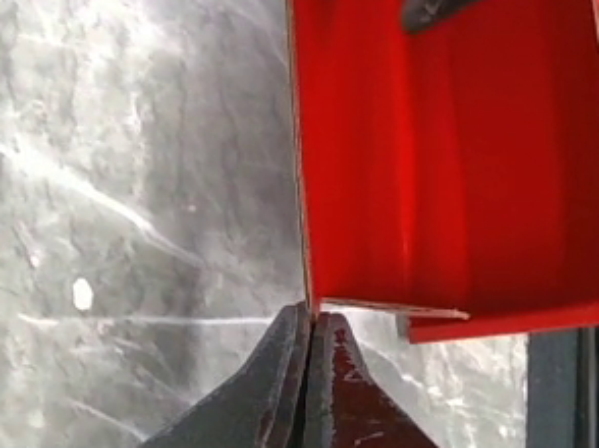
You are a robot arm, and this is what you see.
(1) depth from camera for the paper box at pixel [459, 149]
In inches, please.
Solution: 9.0 in
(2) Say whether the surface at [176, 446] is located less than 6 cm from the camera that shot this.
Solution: no
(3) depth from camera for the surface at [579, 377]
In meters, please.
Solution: 0.249 m
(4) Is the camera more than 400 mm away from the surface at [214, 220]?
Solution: no
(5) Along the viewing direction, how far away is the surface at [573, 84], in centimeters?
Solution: 19.0 cm
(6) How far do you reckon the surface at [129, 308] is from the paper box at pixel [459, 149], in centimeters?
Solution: 10.3 cm
